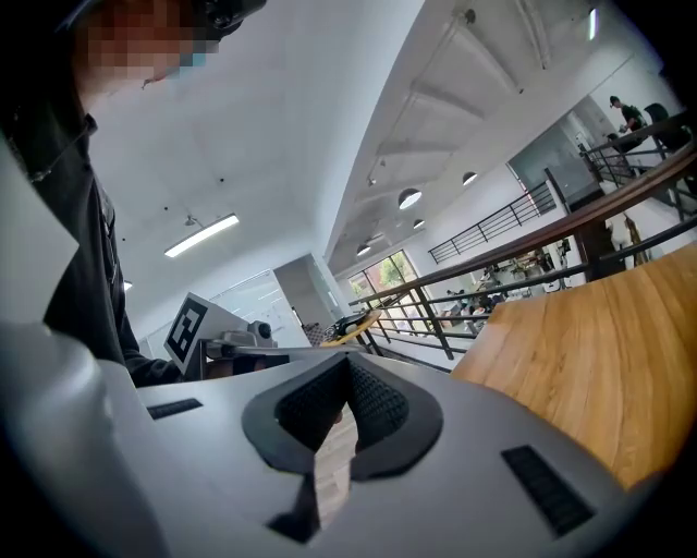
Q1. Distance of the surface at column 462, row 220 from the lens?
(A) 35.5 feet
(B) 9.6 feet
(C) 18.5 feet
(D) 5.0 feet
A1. (C)

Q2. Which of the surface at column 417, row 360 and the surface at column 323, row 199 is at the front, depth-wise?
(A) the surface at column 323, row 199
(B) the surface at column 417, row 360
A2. (B)

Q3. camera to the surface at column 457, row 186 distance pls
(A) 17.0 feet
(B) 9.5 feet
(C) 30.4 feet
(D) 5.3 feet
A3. (A)

